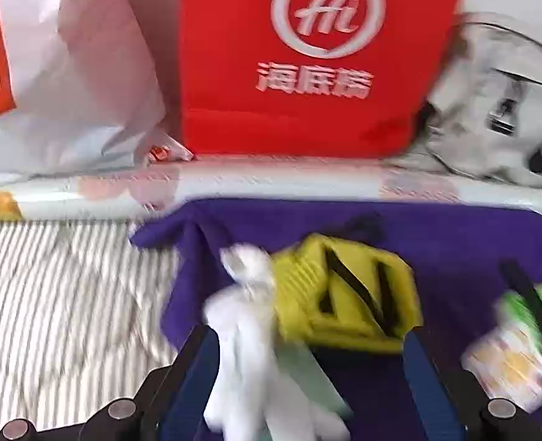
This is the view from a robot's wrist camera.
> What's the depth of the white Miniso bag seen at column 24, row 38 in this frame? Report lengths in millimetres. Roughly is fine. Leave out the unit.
191
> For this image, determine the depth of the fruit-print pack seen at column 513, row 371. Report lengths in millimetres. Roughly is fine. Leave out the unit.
225
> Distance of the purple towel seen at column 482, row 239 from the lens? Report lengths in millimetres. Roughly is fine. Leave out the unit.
307
